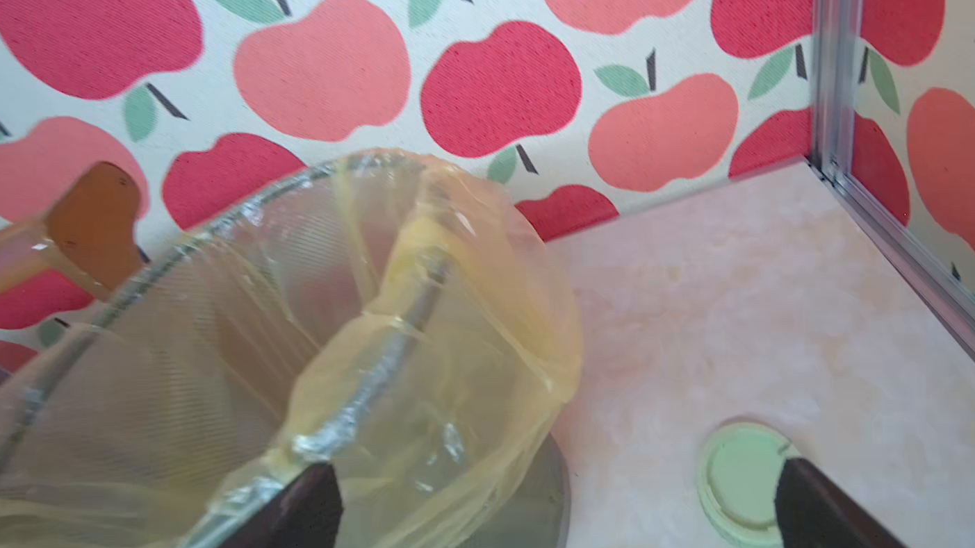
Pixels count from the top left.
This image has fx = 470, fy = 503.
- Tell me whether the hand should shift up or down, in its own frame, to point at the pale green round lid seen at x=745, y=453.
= down
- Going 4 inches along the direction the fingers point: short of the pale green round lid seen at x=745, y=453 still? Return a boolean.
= true
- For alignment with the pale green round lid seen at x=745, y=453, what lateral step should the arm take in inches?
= 5.8 to the right
